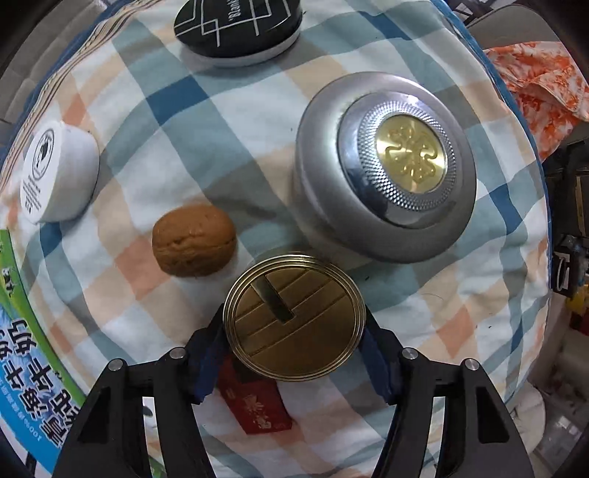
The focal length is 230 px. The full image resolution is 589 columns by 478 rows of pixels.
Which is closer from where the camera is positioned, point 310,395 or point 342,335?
point 342,335

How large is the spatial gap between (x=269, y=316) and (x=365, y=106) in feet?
0.29

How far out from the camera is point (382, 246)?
0.07 m

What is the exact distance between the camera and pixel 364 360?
0.304 ft

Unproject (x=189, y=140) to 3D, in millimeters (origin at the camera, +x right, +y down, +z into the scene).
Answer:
(-54, -57, 100)

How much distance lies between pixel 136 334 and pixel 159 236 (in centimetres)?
7.6

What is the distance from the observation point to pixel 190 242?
88 millimetres

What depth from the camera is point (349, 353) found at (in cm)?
9.4

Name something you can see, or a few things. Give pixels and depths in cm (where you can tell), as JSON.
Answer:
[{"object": "white jar", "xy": [59, 172]}, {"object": "walnut", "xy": [194, 239], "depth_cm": 8.9}, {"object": "black oval case", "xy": [239, 26]}, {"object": "silver dome light", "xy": [387, 165], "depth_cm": 5.8}, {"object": "round brass tin", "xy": [294, 316], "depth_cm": 9.4}, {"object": "red packet", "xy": [254, 404], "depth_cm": 11.7}]

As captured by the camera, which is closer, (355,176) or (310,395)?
(355,176)

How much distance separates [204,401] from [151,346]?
52 mm

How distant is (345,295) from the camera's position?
93 mm

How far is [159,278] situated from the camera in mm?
110

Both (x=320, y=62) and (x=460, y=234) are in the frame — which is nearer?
(x=460, y=234)

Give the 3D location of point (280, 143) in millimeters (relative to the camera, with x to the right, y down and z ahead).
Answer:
(-6, -51, 101)

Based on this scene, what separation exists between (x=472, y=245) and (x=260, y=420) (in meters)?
0.17

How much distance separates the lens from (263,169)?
0.10 metres

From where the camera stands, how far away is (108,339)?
0.11 meters
